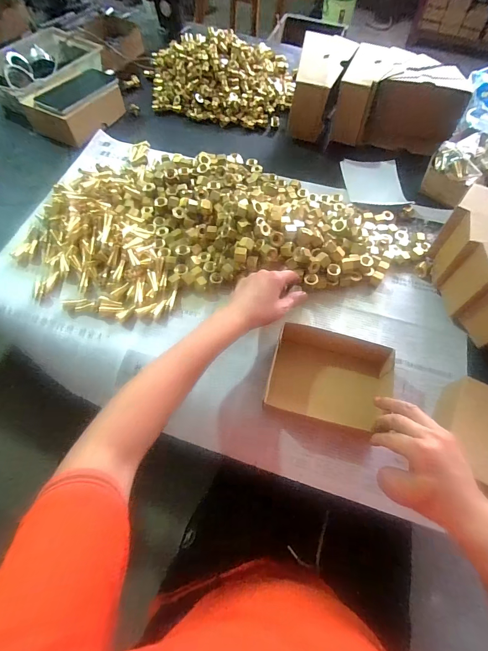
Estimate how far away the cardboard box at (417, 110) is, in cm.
63.8
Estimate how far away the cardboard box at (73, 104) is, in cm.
67.1
